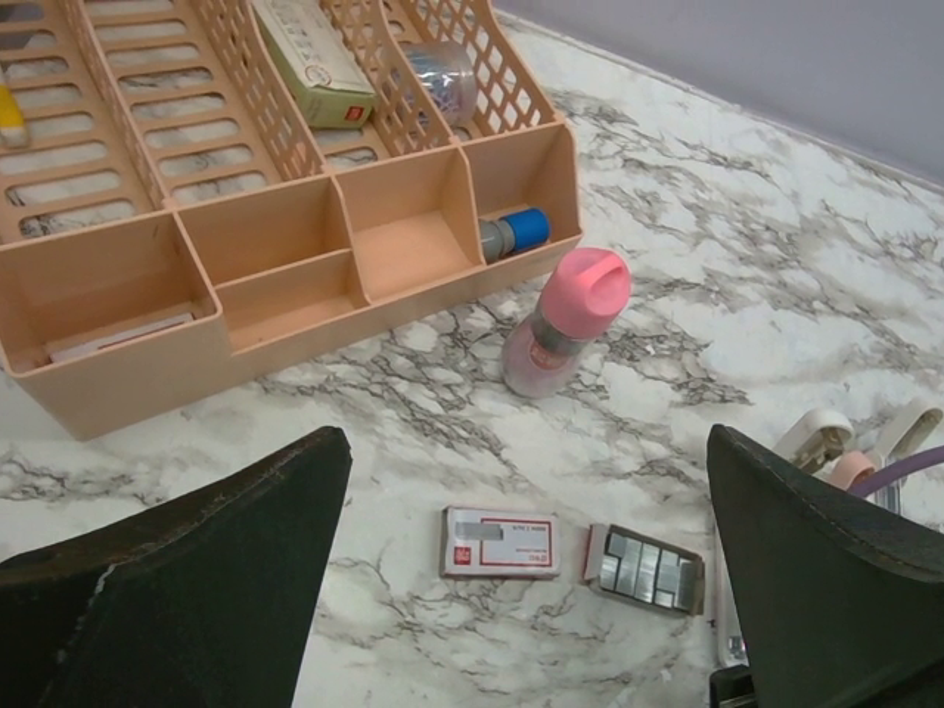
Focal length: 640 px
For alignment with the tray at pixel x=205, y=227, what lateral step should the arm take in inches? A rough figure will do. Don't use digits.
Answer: seven inches left
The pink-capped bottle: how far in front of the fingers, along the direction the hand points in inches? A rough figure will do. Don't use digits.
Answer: six inches
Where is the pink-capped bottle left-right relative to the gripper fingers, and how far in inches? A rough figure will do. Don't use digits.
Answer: one inch right
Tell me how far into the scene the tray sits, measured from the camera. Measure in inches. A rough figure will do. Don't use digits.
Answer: thirteen inches
